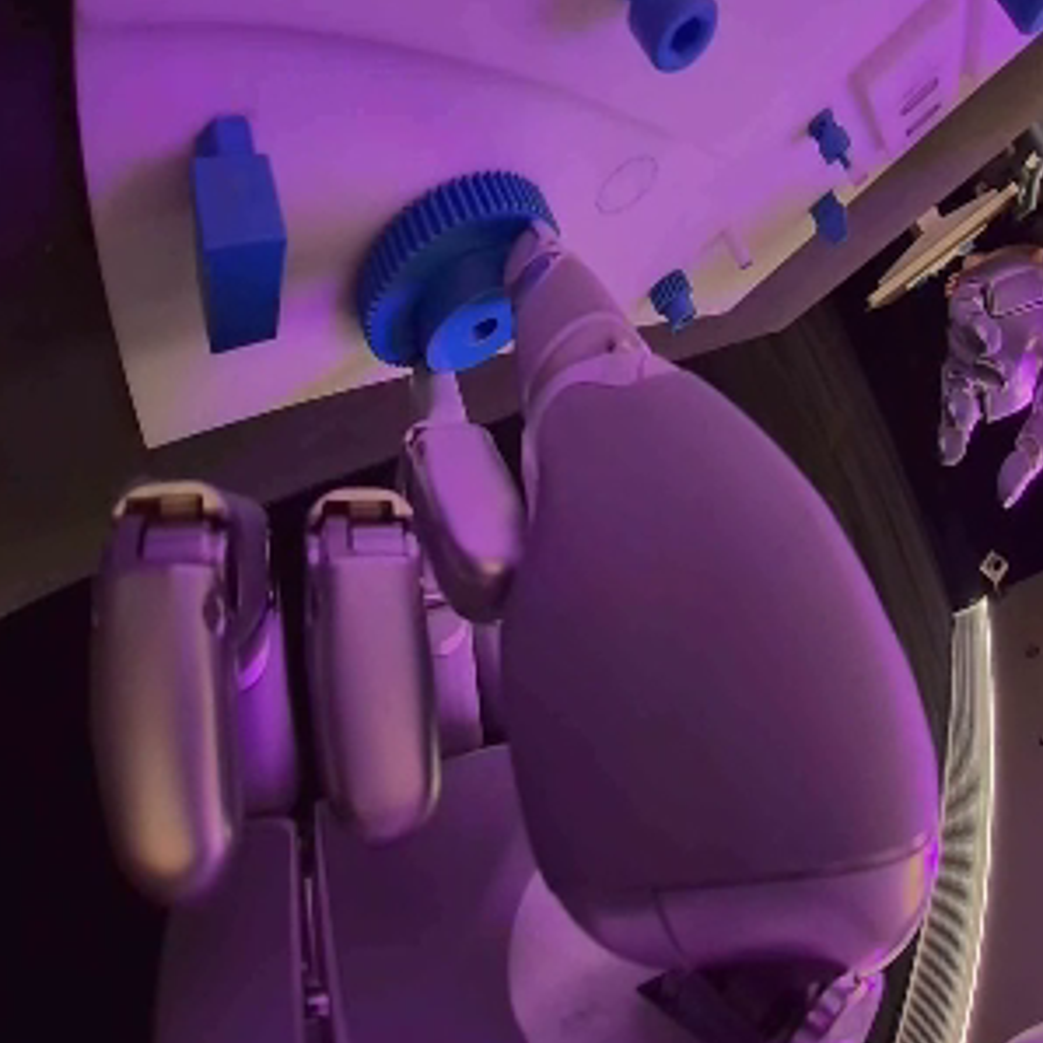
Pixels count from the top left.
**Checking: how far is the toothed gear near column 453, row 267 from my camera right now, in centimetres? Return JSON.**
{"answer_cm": 11.1}

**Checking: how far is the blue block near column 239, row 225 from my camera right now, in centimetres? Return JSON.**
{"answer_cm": 5.5}

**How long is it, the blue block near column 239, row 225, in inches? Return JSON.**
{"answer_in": 1.2}

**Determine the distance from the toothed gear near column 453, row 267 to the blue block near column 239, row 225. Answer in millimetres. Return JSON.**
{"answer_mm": 60}

